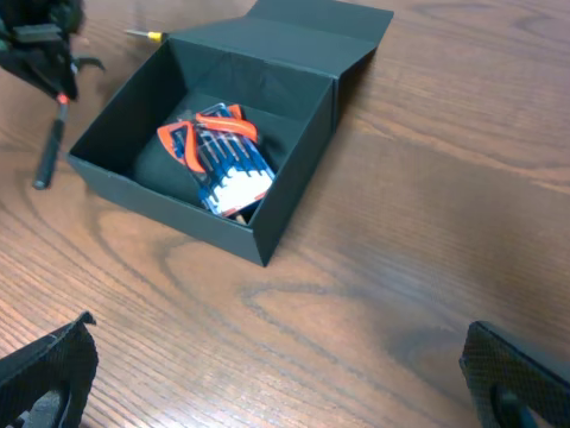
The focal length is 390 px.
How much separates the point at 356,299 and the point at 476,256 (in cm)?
12.0

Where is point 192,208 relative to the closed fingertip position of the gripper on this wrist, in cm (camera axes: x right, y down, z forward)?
(-7.2, -3.9, 21.7)

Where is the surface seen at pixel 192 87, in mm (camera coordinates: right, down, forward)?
(-115, -158, 478)

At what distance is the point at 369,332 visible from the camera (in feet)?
1.085

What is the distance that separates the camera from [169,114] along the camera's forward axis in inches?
18.38

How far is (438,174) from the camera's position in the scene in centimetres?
40.6

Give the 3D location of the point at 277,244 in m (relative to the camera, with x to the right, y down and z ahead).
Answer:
(-0.008, 0.029, 0.377)

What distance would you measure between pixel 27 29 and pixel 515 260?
0.479 metres

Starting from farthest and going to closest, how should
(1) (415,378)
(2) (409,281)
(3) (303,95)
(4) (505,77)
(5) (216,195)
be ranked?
1. (4) (505,77)
2. (3) (303,95)
3. (5) (216,195)
4. (2) (409,281)
5. (1) (415,378)

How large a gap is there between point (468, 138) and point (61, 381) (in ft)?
1.454

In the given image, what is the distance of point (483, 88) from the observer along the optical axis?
46.4cm

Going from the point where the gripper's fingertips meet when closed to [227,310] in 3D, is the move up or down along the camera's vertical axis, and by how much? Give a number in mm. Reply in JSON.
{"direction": "down", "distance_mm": 53}

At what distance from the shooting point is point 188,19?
566 mm

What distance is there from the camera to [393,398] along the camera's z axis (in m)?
0.305

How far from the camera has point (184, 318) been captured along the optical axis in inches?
13.61

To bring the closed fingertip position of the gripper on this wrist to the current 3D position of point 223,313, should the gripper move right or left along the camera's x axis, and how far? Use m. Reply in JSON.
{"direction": "left", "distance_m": 0.053}

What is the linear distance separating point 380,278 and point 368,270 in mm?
13

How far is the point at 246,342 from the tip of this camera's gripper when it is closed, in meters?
0.251

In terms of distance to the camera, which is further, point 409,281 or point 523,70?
point 523,70

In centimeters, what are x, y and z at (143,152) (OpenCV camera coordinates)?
(-16.4, -7.1, 44.1)

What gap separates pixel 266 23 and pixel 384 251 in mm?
368

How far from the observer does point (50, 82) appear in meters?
0.374

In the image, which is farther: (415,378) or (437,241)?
(437,241)

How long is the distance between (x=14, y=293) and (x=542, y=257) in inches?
19.66

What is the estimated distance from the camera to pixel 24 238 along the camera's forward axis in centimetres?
39.5

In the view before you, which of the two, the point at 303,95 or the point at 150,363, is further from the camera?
the point at 303,95

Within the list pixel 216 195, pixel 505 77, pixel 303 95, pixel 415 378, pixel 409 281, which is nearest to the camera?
pixel 415 378
